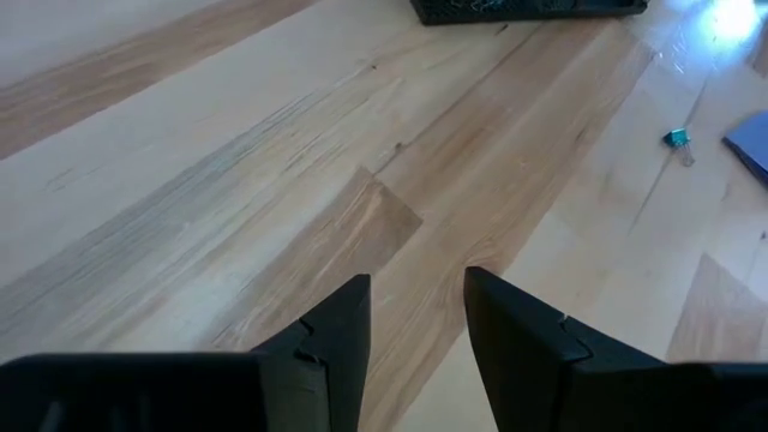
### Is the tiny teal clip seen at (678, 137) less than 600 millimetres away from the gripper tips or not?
yes

